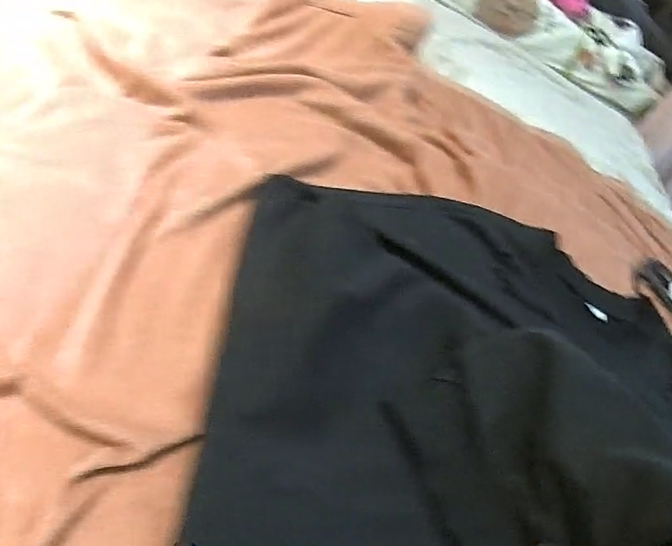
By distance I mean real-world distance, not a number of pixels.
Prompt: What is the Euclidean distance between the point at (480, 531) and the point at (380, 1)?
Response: 59.7 centimeters

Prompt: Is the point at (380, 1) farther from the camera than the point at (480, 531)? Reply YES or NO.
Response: YES

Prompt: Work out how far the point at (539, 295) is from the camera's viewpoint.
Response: 38.7 centimeters

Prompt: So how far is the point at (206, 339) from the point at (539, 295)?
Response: 27.2 centimeters

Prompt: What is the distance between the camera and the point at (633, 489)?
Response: 18.9 centimeters

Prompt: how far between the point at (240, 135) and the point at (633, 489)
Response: 32.8 centimeters

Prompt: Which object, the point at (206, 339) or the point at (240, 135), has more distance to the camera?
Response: the point at (240, 135)

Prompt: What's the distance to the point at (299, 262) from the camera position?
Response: 28.8 centimeters

